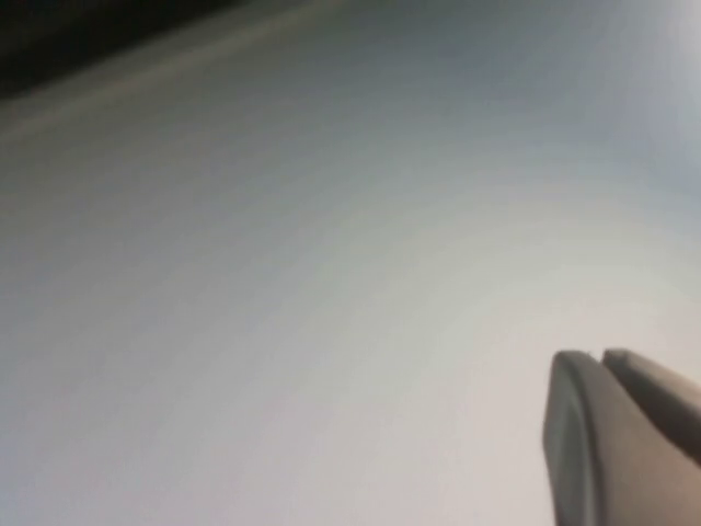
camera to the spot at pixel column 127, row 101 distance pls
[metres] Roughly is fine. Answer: about 1.05 metres
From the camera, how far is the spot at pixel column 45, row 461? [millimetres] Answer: about 681 millimetres
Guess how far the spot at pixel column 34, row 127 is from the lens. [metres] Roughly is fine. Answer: about 1.05 metres
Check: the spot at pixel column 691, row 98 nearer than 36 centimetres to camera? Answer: no
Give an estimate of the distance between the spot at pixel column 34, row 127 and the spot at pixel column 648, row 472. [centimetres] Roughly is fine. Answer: about 113 centimetres
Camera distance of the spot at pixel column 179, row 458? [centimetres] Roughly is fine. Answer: about 65 centimetres
